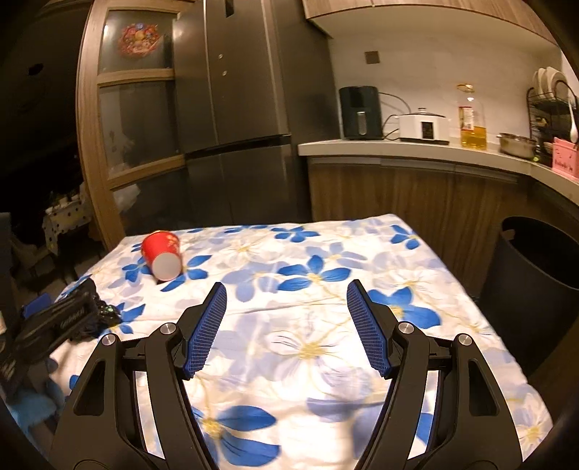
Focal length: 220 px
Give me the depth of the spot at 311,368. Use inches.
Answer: 6.6 in
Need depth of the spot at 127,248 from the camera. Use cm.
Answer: 45.2 cm
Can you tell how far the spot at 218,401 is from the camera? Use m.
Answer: 0.138 m
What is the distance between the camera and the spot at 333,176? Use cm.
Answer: 88.6 cm
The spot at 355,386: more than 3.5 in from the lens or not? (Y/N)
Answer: Y
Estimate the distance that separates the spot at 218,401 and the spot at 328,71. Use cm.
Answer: 147.7 cm
